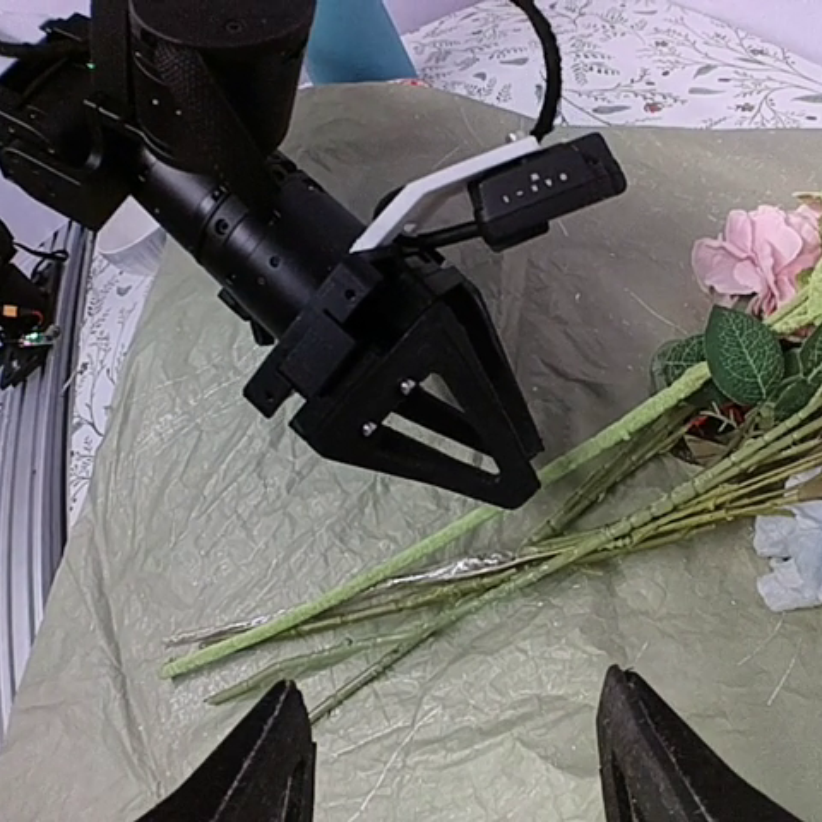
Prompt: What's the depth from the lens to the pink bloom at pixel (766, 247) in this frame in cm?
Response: 21.8 centimetres

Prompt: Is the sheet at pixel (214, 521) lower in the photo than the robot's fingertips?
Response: no

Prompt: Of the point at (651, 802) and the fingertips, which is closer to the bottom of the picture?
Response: the point at (651, 802)

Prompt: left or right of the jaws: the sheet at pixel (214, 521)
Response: left

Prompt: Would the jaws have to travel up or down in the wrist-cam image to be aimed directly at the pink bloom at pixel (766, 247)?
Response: up

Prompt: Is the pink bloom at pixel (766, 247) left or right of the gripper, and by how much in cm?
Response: right by 13.5 centimetres

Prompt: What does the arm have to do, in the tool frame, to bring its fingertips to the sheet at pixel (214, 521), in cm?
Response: left by 12.8 centimetres, down by 9.5 centimetres, forward by 18.2 centimetres

